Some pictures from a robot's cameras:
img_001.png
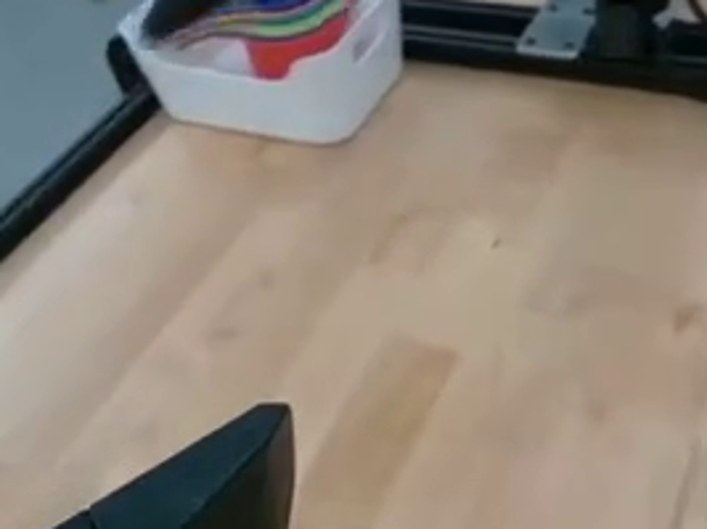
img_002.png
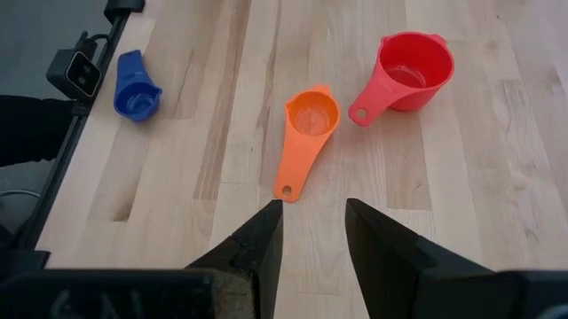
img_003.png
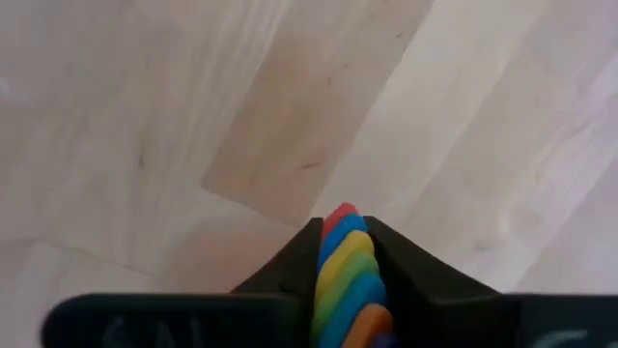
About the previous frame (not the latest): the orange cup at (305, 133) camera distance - 339 millimetres
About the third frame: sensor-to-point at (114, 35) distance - 106 millimetres
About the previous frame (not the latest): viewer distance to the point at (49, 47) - 1377 millimetres
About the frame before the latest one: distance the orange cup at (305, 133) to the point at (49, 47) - 1651 millimetres
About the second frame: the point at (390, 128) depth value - 346 millimetres
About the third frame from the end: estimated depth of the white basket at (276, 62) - 671 millimetres
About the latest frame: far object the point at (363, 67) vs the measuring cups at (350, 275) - the point at (363, 67)
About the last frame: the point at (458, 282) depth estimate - 61 millimetres
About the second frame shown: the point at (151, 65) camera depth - 393 millimetres
